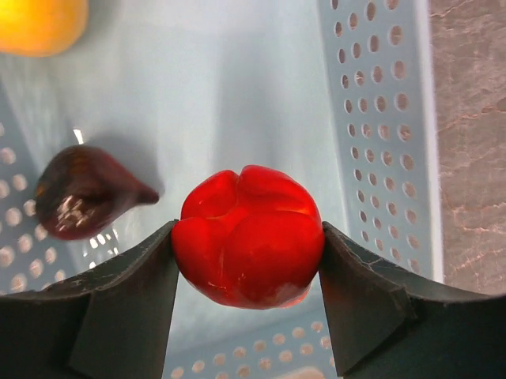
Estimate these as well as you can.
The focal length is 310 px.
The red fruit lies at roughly 10.6 centimeters from the camera.
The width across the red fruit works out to 5.6 centimeters.
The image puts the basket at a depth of 19.6 centimeters.
